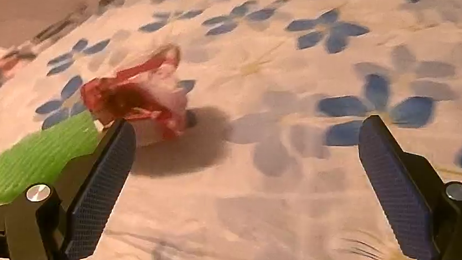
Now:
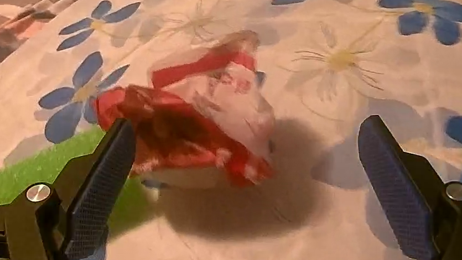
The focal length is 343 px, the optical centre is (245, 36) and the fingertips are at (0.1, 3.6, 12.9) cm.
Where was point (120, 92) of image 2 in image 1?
[97, 82]
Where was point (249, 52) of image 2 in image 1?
[172, 57]
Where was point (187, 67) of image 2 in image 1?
[138, 68]
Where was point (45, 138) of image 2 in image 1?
[42, 132]
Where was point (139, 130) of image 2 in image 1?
[108, 104]
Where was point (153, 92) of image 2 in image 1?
[116, 79]
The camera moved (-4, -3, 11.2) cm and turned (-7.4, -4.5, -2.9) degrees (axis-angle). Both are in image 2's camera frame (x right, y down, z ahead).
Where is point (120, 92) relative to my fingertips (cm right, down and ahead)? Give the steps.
In image 1: (97, 82)
Lens distortion: significant, but it mostly cancels in the depth
Corrected for the turn = (97, 82) rotated by (7.4, 4.5, 2.9) degrees = (128, 30)
Shift in y = 30 - 92 = -62 px
Pixels from centre = 30 - 36 = -6 px
Depth = (focal length * move down - pixels from centre * move ahead) / shift = (343 * (-3) - (-6) * 11.2) / (-62) = (-1029 - (-67.2)) / (-62) = -961.8 / (-62) = 15.5 cm
Right of the camera ~ -6.0 cm
Down from the camera ~ 2.7 cm
From the fingertips = (right, down, depth) - fingertips = (-6.0, 2.7, 15.5) - (0.1, 3.6, 12.9) = (-6.1, -0.9, 2.6) cm
Would the fingertips close on that exact spot? no
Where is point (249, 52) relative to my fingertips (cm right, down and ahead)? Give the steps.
In image 1: (172, 57)
Lens distortion: small
Corrected for the turn = (172, 57) rotated by (7.4, 4.5, 2.9) degrees = (200, 10)
Shift in x = 200 - 249 = -49 px
Pixels from centre = 200 - 245 = -45 px
Depth = (focal length * move right - pixels from centre * move ahead) / shift = (343 * (-4) - (-45) * 11.2) / (-49) = (-1372 - (-504)) / (-49) = -868 / (-49) = 17.7 cm
Right of the camera = (x - centre x) * depth / focal length = (249 - 245) * 17.7 / 343 = 0.2 cm
Down from the camera = (y - centre y) * depth / focal length = (52 - 36) * 17.7 / 343 = 0.8 cm
From the fingertips = (right, down, depth) - fingertips = (0.2, 0.8, 17.7) - (0.1, 3.6, 12.9) = (0.1, -2.8, 4.8) cm
Would the fingertips close on that exact spot? no
